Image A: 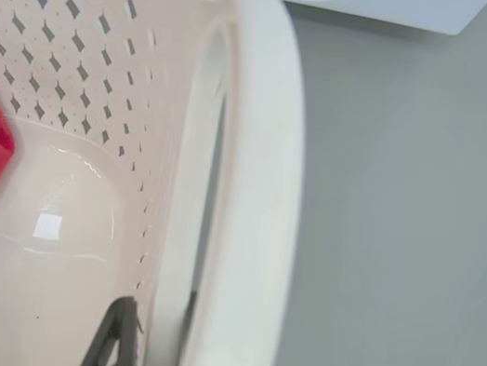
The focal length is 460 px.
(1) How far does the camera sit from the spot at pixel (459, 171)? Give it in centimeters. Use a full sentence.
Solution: Seen from the camera, the spot at pixel (459, 171) lies at a depth of 29.2cm.
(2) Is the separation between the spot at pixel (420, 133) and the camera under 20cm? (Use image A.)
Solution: no
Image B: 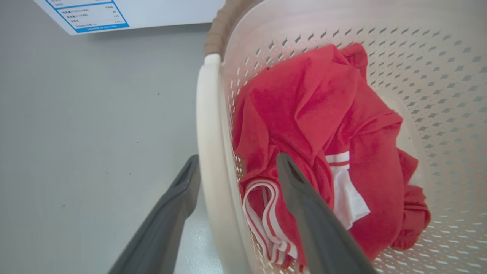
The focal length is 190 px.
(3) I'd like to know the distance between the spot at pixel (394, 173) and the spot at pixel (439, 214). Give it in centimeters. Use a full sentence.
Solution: Taking depth into account, the spot at pixel (394, 173) and the spot at pixel (439, 214) are 11.5cm apart.
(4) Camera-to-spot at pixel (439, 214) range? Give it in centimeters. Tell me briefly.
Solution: The spot at pixel (439, 214) sits 19.8cm from the camera.
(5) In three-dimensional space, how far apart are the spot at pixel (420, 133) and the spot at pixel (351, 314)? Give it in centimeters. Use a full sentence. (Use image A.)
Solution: The distance from the spot at pixel (420, 133) to the spot at pixel (351, 314) is 11.4cm.
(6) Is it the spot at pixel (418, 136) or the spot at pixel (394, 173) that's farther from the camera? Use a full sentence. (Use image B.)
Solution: Seen from the camera, of the spot at pixel (418, 136) and the spot at pixel (394, 173) the further one is the spot at pixel (418, 136).
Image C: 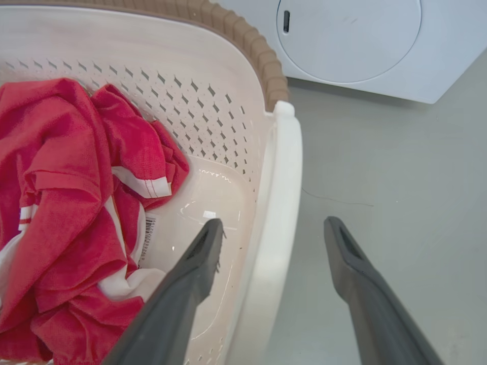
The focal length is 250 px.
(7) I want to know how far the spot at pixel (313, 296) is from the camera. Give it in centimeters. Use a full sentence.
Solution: The distance from the camera to the spot at pixel (313, 296) is 20.9cm.
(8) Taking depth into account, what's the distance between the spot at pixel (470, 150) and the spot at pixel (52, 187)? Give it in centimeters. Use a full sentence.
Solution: The estimated distance from the spot at pixel (52, 187) to the spot at pixel (470, 150) is 37.3cm.
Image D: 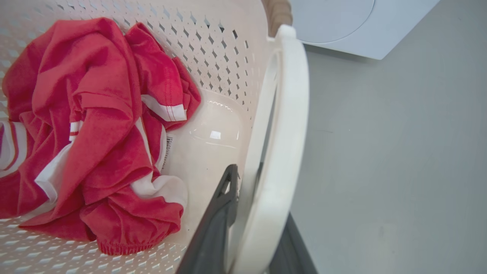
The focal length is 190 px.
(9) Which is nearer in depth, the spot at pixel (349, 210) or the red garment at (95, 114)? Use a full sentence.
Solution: The nearer to the camera, of the spot at pixel (349, 210) and the red garment at (95, 114), is the red garment at (95, 114).
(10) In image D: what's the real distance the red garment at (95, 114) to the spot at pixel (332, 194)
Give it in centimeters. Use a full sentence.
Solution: The straight-line distance between the red garment at (95, 114) and the spot at pixel (332, 194) is 26.2cm.
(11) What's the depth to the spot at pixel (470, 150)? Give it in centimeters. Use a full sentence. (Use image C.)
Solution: Relative to the camera, the spot at pixel (470, 150) sits at a depth of 23.6cm.
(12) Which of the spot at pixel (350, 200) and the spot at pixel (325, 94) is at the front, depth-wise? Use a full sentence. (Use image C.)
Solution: Of the spot at pixel (350, 200) and the spot at pixel (325, 94), nearest the camera position is the spot at pixel (350, 200).
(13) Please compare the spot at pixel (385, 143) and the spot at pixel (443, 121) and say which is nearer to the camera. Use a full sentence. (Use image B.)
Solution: Between the spot at pixel (385, 143) and the spot at pixel (443, 121), the one that comes first in depth is the spot at pixel (385, 143).
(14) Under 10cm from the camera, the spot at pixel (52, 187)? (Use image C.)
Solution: no
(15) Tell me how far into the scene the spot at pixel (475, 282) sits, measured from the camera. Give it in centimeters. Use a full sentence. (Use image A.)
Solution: The spot at pixel (475, 282) lies at roughly 27.1cm from the camera.
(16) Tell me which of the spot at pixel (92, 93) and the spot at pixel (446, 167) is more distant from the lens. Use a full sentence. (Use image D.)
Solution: Of the spot at pixel (92, 93) and the spot at pixel (446, 167), the more remote from the camera is the spot at pixel (446, 167).
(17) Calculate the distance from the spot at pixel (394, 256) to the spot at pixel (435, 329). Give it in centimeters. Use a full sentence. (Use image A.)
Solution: The direct distance between the spot at pixel (394, 256) and the spot at pixel (435, 329) works out to 4.5cm.
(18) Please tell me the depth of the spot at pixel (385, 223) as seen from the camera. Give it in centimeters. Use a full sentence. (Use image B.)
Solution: The spot at pixel (385, 223) lies at roughly 15.3cm from the camera.
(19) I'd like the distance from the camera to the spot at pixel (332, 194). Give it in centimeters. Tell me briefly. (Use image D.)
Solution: The depth of the spot at pixel (332, 194) is 23.3cm.
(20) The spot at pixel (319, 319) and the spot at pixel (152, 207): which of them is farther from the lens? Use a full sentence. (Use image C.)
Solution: Measured from the camera, the farther of the spot at pixel (319, 319) and the spot at pixel (152, 207) is the spot at pixel (152, 207).
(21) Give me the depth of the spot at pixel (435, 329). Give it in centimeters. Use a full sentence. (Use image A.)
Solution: Along the camera's viewing axis, the spot at pixel (435, 329) is 25.9cm out.
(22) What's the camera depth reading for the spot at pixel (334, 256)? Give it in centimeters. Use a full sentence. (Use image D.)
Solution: The camera is separated from the spot at pixel (334, 256) by 22.0cm.
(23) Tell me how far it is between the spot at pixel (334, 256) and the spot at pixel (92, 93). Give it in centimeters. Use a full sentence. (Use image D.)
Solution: Measured point to point, the spot at pixel (334, 256) and the spot at pixel (92, 93) are 29.8cm apart.
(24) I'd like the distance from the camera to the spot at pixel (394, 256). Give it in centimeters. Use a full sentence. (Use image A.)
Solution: The distance between the lens and the spot at pixel (394, 256) is 27.2cm.
